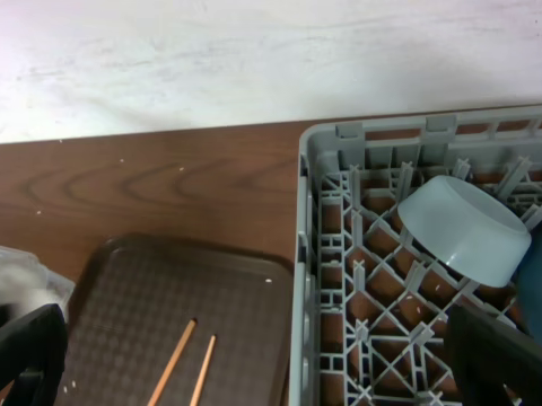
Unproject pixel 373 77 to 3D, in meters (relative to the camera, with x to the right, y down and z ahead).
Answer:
(0.131, -0.162, 0.472)

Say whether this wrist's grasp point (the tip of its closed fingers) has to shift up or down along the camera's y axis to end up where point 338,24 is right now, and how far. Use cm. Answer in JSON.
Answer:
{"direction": "up", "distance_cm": 23.6}

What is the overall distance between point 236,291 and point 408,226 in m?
0.219

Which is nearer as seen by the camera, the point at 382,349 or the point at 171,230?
the point at 382,349

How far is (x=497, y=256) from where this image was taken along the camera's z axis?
12.11 inches

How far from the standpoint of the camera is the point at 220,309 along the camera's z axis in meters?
0.442

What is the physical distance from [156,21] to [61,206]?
1.105 feet

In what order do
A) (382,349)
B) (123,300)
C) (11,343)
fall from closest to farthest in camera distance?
(11,343)
(382,349)
(123,300)

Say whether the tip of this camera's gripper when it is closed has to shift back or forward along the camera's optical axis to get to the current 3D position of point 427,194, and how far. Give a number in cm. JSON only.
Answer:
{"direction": "forward", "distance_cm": 24.8}

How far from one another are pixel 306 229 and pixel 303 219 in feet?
0.038

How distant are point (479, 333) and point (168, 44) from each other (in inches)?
18.63

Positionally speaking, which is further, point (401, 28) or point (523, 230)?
point (401, 28)

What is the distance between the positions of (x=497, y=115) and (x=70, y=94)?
0.574 metres

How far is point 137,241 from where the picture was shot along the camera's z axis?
513 millimetres

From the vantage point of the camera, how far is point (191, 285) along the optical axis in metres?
0.465

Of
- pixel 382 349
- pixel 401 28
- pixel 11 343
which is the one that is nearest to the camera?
pixel 11 343

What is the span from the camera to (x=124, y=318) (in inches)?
18.17

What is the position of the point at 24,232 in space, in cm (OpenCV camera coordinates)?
(-39.6, 4.8, 57.2)

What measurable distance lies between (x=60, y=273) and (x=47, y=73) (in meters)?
0.293

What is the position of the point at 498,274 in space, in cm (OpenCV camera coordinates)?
(19.1, 6.0, 31.2)

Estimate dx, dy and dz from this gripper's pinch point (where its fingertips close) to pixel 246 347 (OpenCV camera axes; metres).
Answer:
(-0.025, 0.130, 0.319)

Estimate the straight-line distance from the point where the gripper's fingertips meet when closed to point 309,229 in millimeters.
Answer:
294

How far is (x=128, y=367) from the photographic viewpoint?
431 millimetres

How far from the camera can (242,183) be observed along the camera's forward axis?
1.727 ft

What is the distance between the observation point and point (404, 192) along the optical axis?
42.0 cm

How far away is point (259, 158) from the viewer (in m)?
0.541

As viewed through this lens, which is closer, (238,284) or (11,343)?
(11,343)
